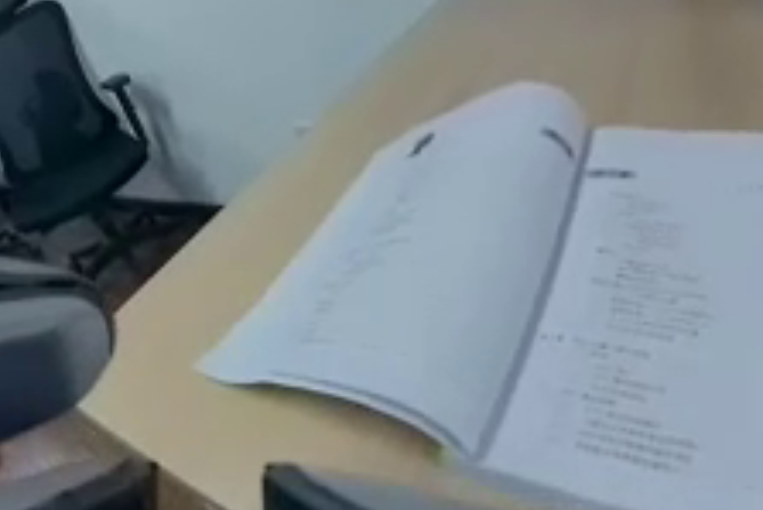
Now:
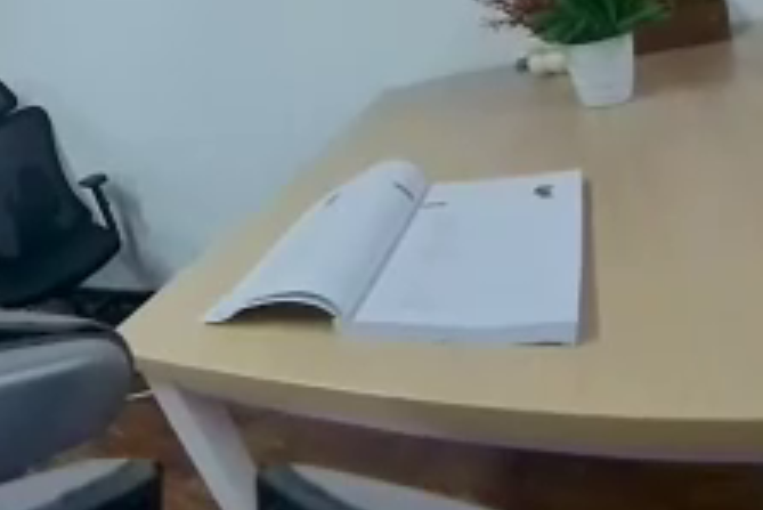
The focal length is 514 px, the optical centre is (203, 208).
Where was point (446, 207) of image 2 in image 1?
[633, 181]
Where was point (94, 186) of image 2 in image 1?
[117, 88]
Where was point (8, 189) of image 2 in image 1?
[25, 96]
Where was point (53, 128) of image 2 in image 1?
[69, 23]
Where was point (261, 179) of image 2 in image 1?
[310, 79]
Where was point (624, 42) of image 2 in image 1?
out of view
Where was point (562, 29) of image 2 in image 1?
out of view
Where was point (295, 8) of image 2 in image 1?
out of view
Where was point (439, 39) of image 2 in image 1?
out of view
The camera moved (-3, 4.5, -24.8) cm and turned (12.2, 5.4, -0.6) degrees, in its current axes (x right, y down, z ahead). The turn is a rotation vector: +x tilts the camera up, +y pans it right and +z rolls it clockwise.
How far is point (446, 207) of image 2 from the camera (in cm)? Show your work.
Same point in image 1: (633, 181)
Lens distortion: too large to triangulate
Estimated depth ≈ 52.2 cm
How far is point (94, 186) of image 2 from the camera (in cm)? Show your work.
Same point in image 1: (117, 88)
Lens distortion: small
With the camera's turn undone = (117, 88) rotated by (-12.2, -5.4, 0.6) degrees = (70, 197)
Disparity in x = 70 - 94 = -24 px
Pixels from centre = 70 - 203 = -133 px
Depth = (focal length * move right - pixels from centre * move ahead) / disparity = (514 * (-3) - (-133) * (-24.8)) / (-24) = (-1542 - 3298.4) / (-24) = -4840.4 / (-24) = 201.7 cm
